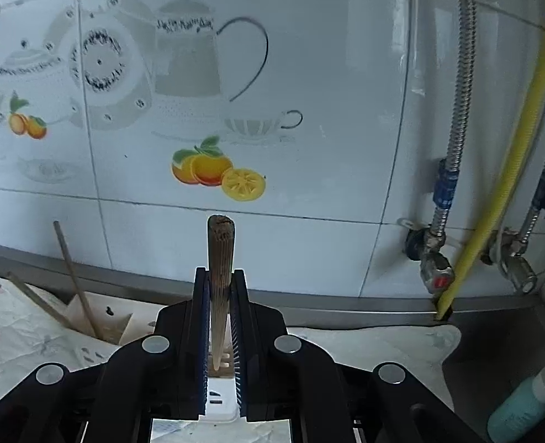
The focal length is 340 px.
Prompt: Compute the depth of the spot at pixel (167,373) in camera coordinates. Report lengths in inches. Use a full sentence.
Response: The distance between the lens and the spot at pixel (167,373) is 3.0 inches.

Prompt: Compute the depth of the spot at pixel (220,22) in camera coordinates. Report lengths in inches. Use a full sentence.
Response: The distance between the lens and the spot at pixel (220,22) is 10.7 inches.

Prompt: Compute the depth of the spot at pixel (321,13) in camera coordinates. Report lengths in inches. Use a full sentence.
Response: The distance between the lens and the spot at pixel (321,13) is 10.4 inches.

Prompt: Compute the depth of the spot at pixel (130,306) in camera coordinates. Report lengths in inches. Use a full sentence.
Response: The distance between the lens and the spot at pixel (130,306) is 13.6 inches.

